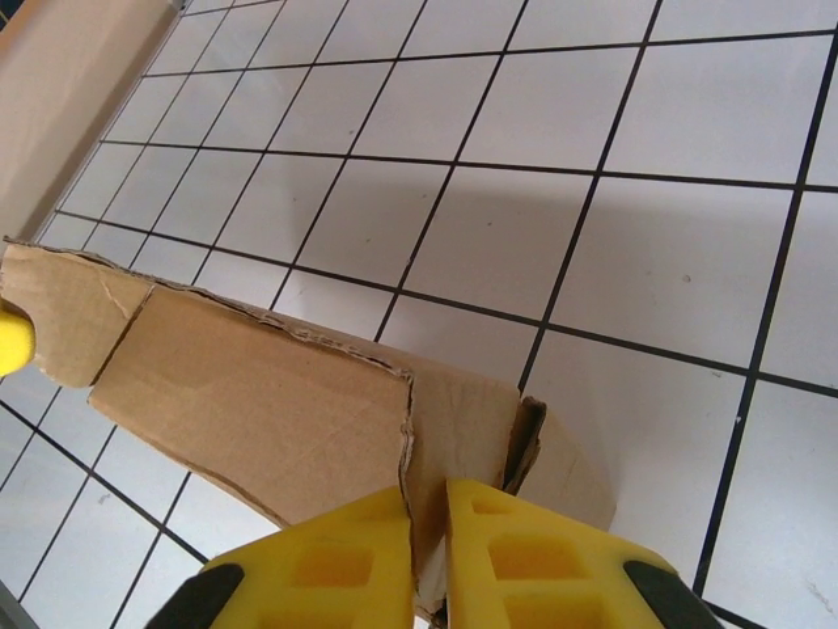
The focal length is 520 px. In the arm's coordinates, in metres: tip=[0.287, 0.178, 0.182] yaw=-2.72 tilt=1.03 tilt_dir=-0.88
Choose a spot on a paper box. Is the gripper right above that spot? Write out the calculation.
Paper box: at (262, 406)
Where the gripper would land: (430, 511)
Error right in the image: about -0.053 m
Error up in the image: about 0.031 m
Image right, in the arm's axes = (cos(yaw), sin(yaw)) = (cos(-2.72), sin(-2.72)) = (-0.912, -0.409)
Image up, in the arm's axes = (-sin(yaw), cos(yaw)) = (0.409, -0.912)
Move = error right * image right + error up * image up = -0.053 * (-0.912, -0.409) + 0.031 * (0.409, -0.912) = (0.061, -0.007) m
Target = tip + move = (0.287, 0.178) + (0.061, -0.007) = (0.348, 0.171) m
Length of the move = sqrt(0.061^2 + (-0.007)^2) = 0.061 m
Lined up (within 0.02 m)? 0.061 >= 0.02, so no
